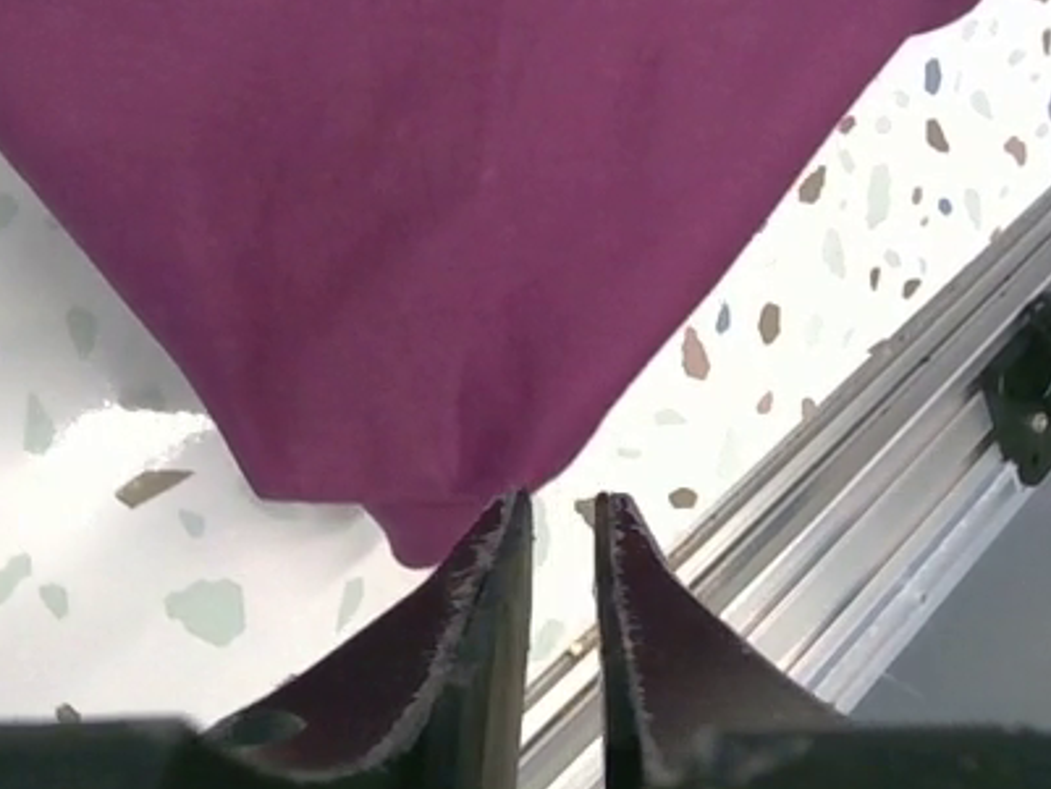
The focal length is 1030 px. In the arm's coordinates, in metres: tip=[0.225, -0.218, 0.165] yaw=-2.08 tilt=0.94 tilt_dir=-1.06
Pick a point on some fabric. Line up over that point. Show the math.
Fabric: at (410, 30)
Where the gripper would land: (321, 413)
Offset right in the image ≈ 0.020 m
Offset up in the image ≈ 0.085 m
Image right, in the arm's axes = (cos(yaw), sin(yaw)) = (cos(-2.08), sin(-2.08)) = (-0.487, -0.873)
Image up, in the arm's axes = (-sin(yaw), cos(yaw)) = (0.873, -0.487)
Move = offset right * image right + offset up * image up = 0.020 * (-0.487, -0.873) + 0.085 * (0.873, -0.487) = (0.064, -0.059) m
Goal = tip + move = (0.225, -0.218) + (0.064, -0.059) = (0.289, -0.277) m
Distance to move = sqrt(0.064^2 + (-0.059)^2) = 0.087 m
Lined up already (within 0.02 m)? 0.087 >= 0.02, so no
